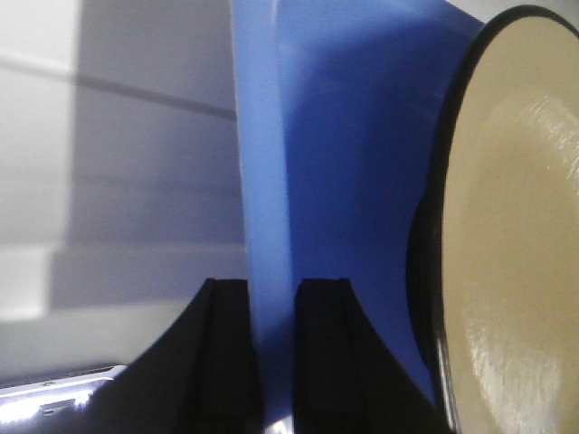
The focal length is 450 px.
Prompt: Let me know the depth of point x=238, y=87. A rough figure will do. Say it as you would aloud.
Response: one hundred seven millimetres

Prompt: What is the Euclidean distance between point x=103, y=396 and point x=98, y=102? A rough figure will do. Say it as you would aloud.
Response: one hundred forty-seven millimetres

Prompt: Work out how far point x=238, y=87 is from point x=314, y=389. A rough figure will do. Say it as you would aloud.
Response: seventy millimetres

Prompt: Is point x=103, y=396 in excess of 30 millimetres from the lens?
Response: yes

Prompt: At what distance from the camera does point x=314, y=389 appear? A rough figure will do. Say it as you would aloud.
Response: sixty-eight millimetres

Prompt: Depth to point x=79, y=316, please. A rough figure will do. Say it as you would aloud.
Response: one hundred eighty-one millimetres

